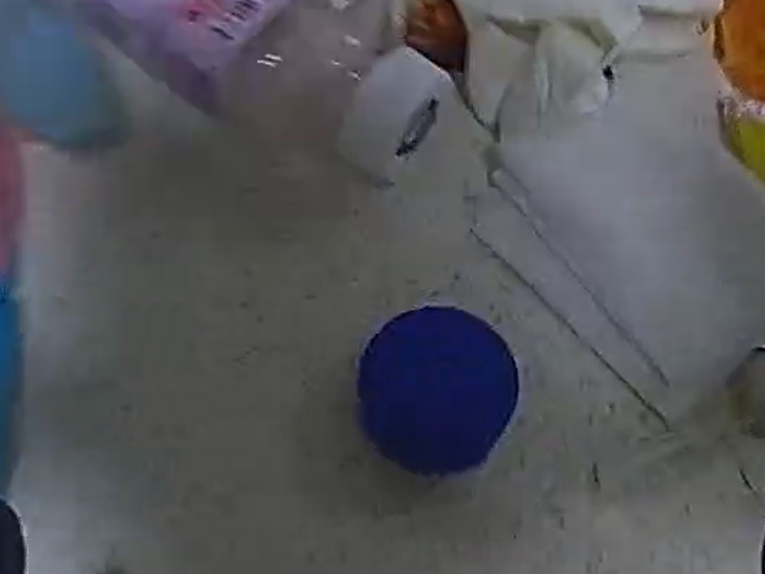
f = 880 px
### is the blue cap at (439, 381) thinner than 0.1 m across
Yes

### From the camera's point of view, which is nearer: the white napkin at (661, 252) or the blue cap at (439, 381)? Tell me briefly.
That would be the blue cap.

